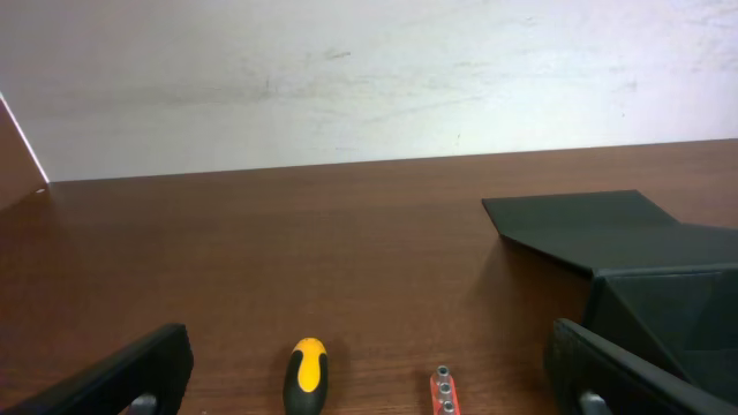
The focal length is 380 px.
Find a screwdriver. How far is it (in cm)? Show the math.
Location: (306, 379)
Edge pixels: (286, 376), (326, 376)
Apparent size = 326 - 286 = 40 px
Real size ≈ 2.7 cm
Depth = focal length × real size / apparent size = 380 × 2.7 / 40 = 25.6 cm
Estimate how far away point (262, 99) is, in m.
0.56
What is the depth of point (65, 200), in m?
0.56
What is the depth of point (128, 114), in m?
0.56
